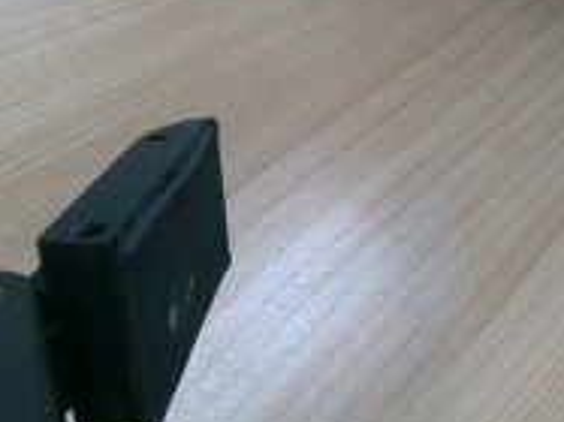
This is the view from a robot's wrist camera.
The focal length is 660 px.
How far would I have to move to get from the surface at (456, 203) to the surface at (535, 182) in a straight line in meters?
=> 0.03 m
Would the surface at (348, 342) be farther from the viewpoint than the surface at (535, 113)?
A) No
B) Yes
=> A) No
Which object lies further away from the lens, the surface at (511, 61) or the surface at (411, 366)?
A) the surface at (511, 61)
B) the surface at (411, 366)
=> A) the surface at (511, 61)
Along the viewing direction, how far away is the surface at (40, 146)?
A) 0.20 m
B) 0.14 m
C) 0.39 m
D) 0.28 m
=> A) 0.20 m
